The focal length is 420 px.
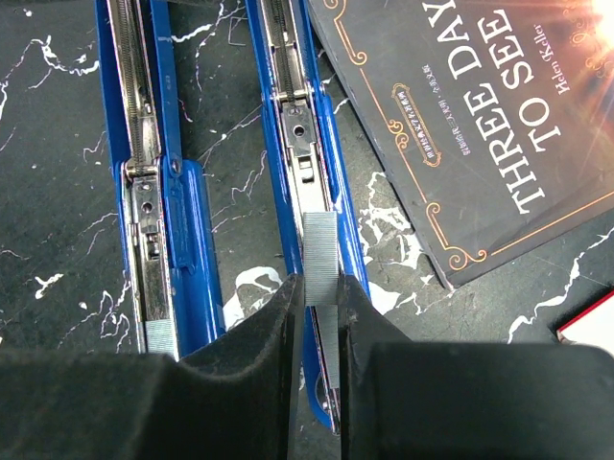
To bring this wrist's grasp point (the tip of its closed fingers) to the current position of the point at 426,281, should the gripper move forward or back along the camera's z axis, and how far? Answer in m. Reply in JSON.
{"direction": "forward", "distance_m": 0.038}

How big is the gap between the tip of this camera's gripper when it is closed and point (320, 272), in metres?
0.005

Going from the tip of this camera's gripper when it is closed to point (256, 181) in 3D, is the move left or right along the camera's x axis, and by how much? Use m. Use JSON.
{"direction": "left", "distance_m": 0.028}

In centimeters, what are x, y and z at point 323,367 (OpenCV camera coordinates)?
(0.7, 5.2, 15.6)

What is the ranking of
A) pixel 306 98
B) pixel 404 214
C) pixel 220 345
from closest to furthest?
pixel 220 345 → pixel 306 98 → pixel 404 214

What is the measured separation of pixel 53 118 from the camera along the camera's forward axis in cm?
20.1

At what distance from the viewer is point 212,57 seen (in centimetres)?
19.5

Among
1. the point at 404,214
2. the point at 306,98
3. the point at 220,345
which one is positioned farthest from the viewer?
the point at 404,214

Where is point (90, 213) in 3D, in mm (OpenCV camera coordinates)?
(-99, -8, 199)

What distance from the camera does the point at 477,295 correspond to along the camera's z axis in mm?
185

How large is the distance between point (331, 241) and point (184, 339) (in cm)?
7.5

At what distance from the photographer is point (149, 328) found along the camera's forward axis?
168 millimetres

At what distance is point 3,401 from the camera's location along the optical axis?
0.03 meters

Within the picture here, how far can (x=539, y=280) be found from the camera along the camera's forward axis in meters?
0.18

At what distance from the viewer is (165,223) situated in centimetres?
16.8

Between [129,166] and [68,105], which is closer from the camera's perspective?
[129,166]

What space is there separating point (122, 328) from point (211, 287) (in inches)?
1.91

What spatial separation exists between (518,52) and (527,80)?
0.041 ft

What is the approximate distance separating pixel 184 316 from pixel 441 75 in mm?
149

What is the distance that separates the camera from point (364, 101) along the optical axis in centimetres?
17.8

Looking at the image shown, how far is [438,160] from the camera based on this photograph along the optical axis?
0.18 m

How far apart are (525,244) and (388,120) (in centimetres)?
8.1

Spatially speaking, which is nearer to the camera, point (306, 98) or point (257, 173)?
point (306, 98)

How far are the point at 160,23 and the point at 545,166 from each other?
18.0 cm

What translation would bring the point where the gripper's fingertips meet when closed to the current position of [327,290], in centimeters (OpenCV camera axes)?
(0.2, 0.2, -0.3)

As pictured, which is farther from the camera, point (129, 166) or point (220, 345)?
point (129, 166)

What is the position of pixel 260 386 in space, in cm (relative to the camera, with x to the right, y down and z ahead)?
(-0.7, 2.4, 6.4)
